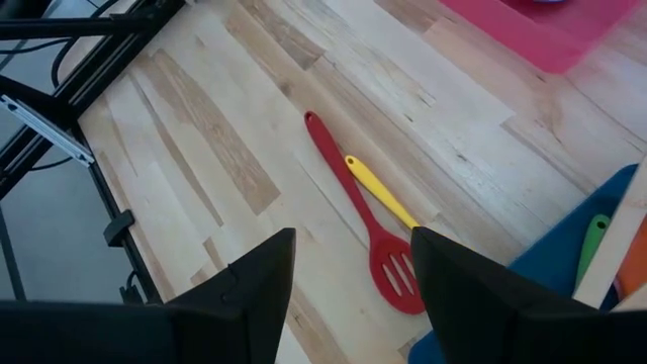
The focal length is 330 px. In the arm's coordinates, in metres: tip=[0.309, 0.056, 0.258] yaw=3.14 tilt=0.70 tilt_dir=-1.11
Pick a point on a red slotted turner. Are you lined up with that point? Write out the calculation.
Red slotted turner: pixel (357, 201)
Spot straight below the gripper: (422, 259)
Gap right in the image ≈ -0.066 m
Gap up in the image ≈ 0.065 m
Image right, in the arm's axes = (cos(yaw), sin(yaw)) = (cos(3.14), sin(3.14)) = (-1.000, 0.002)
Image up, in the arm's axes = (-sin(yaw), cos(yaw)) = (-0.002, -1.000)
Move = gap right × image right + gap up × image up = -0.066 × (-1.000, 0.002) + 0.065 × (-0.002, -1.000) = (0.066, -0.065) m
New position = tip + move = (0.309, 0.056) + (0.066, -0.065) = (0.375, -0.009) m
Length of the move = √(0.066² + (-0.065)²) = 0.093 m
Lined up (within 0.02 m)? 0.093 ≥ 0.02, so no
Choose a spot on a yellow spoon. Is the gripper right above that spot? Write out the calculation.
Yellow spoon: pixel (383, 195)
Spot straight below the gripper: (422, 259)
Gap right in the image ≈ -0.036 m
Gap up in the image ≈ 0.071 m
Image right, in the arm's axes = (cos(yaw), sin(yaw)) = (cos(3.14), sin(3.14)) = (-1.000, 0.002)
Image up, in the arm's axes = (-sin(yaw), cos(yaw)) = (-0.002, -1.000)
Move = gap right × image right + gap up × image up = -0.036 × (-1.000, 0.002) + 0.071 × (-0.002, -1.000) = (0.036, -0.071) m
New position = tip + move = (0.309, 0.056) + (0.036, -0.071) = (0.345, -0.015) m
Length of the move = √(0.036² + (-0.071)²) = 0.080 m
Lined up (within 0.02 m)? 0.080 ≥ 0.02, so no
